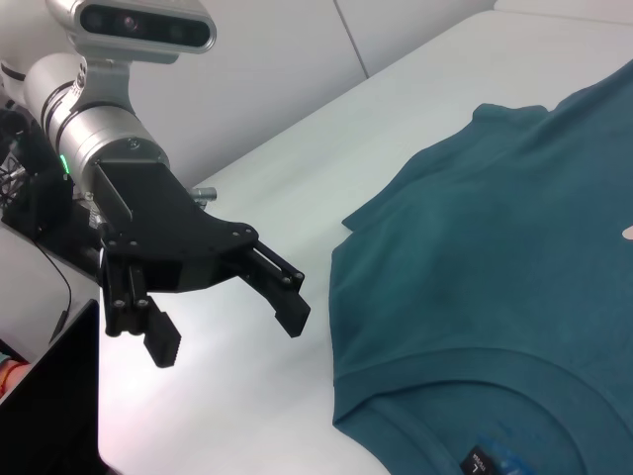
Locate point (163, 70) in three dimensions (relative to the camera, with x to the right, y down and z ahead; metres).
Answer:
(-0.202, -0.215, 0.767)

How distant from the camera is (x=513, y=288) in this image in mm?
374

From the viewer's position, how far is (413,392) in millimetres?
347

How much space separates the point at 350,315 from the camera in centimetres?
43.0

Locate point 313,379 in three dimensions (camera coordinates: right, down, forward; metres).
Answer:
(-0.006, 0.094, 0.402)

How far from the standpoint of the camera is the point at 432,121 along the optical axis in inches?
24.70

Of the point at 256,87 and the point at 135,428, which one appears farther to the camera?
the point at 256,87

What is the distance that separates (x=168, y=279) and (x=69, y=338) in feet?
1.335

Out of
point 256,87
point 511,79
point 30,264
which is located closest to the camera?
point 511,79

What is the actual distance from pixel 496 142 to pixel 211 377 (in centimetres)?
31.1

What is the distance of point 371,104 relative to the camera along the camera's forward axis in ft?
2.456

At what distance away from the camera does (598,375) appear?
0.300m

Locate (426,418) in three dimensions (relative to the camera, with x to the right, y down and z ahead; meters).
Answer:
(0.057, 0.098, 0.329)

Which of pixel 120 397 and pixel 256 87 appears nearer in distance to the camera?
pixel 120 397

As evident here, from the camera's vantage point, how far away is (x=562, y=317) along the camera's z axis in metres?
0.339

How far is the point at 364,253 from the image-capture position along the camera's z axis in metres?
0.479

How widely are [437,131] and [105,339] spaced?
0.385 meters

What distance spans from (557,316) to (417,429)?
10.2 centimetres

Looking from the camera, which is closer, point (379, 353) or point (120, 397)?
point (379, 353)

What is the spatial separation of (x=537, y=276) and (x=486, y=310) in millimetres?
38

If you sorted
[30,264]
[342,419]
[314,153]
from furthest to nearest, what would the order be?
[30,264] → [314,153] → [342,419]

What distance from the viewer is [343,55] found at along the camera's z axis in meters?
0.832

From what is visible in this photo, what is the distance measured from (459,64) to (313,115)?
0.678 ft
